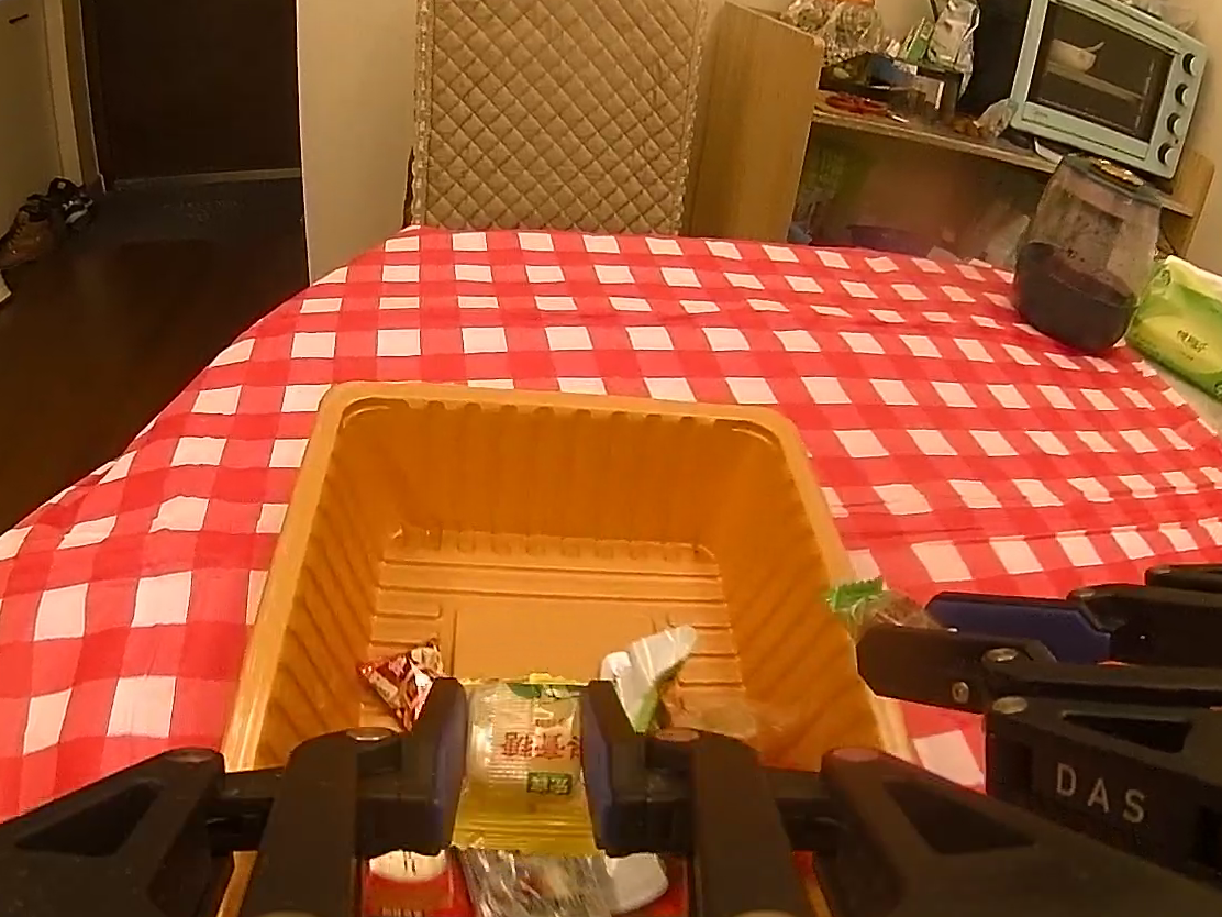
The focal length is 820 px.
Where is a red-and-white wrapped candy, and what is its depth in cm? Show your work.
Position in the image: (402, 677)
Opposite edges: (381, 701), (441, 657)
Span in the image = sqrt((441 - 381)^2 + (701 - 657)^2) = 74 px
True span: about 3.0 cm
Distance from the camera = focal length * true span / span in the image = 820 * 3.0 / 74 = 33.2 cm
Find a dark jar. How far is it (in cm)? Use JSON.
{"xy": [1087, 264], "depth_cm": 56.6}
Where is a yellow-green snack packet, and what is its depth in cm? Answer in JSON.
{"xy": [523, 771], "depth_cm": 13.1}
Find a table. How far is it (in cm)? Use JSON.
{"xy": [768, 319], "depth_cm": 57.8}
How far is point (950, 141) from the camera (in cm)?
103.1
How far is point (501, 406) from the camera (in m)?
0.359
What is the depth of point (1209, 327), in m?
0.583
